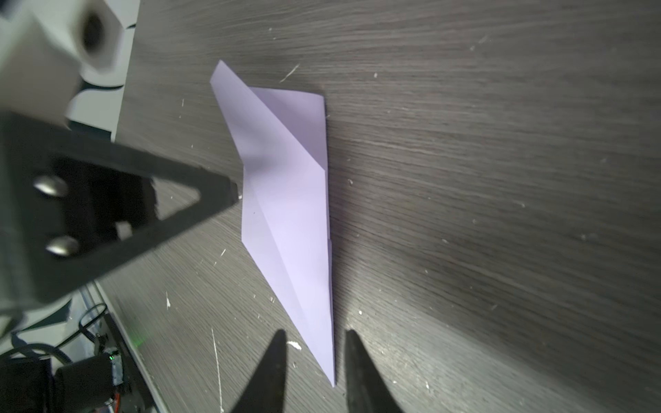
From where this photo was taken, how far away is the spot at pixel 335,104?
approx. 17.6 cm
From where this photo was taken, how far away is the spot at pixel 557,50?
approx. 10.9 cm
From where this photo was taken, how far away is the spot at pixel 399,19?
approx. 15.3 cm
From where this photo was taken, how far away is the spot at pixel 184,295?
approx. 27.5 cm
From where this photo was taken, how far away is the spot at pixel 327,280?
approx. 16.5 cm
From where this photo was taken, how far away is the spot at pixel 354,165?
approx. 16.3 cm
please estimate depth for the spot at pixel 514,359
approx. 11.0 cm
